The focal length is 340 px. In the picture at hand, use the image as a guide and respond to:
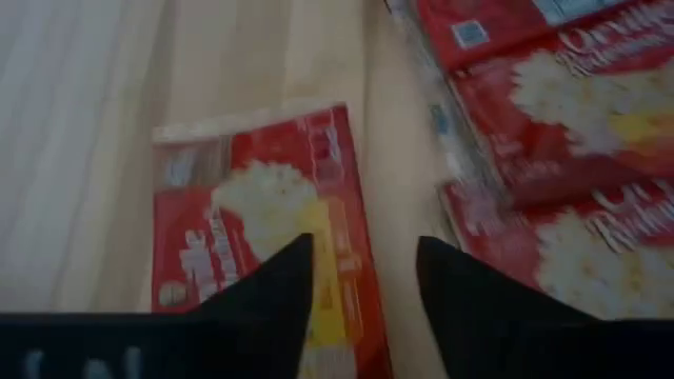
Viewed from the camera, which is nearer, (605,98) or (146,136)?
(605,98)

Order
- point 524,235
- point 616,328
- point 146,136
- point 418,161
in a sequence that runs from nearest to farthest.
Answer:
point 616,328 < point 524,235 < point 418,161 < point 146,136

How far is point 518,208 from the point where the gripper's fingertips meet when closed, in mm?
60

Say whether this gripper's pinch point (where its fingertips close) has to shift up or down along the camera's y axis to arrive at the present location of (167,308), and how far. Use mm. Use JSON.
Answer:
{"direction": "down", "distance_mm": 29}

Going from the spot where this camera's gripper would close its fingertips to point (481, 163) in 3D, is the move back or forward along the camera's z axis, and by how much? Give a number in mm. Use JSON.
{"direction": "forward", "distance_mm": 27}

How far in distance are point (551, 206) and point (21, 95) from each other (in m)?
0.289

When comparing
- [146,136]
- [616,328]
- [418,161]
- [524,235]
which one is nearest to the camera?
[616,328]

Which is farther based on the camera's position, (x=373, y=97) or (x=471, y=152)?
(x=373, y=97)

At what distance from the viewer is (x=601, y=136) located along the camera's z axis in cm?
12.7

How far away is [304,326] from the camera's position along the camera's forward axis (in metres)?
0.090

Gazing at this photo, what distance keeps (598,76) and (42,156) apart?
278 mm

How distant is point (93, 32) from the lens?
211mm

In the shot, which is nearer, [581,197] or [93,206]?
[581,197]

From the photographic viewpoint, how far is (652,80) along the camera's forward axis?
5.17 inches

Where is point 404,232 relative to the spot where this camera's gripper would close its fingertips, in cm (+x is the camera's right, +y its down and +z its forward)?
(1.8, -0.2, 3.8)

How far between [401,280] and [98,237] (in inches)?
5.92

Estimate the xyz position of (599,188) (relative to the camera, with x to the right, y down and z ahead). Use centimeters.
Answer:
(9.4, -0.1, 12.2)

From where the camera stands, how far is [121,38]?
0.675 ft

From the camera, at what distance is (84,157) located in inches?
7.28

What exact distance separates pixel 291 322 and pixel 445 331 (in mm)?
39

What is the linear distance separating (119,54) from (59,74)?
0.040 metres

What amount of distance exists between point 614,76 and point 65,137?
0.889ft

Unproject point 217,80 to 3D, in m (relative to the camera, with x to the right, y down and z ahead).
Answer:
(-0.067, -0.061, 0.186)

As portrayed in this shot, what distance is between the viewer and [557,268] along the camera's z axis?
11.6 centimetres

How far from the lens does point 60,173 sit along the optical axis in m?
0.184

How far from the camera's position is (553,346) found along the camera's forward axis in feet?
0.161

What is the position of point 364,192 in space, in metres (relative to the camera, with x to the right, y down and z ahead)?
(0.012, 0.000, 0.156)
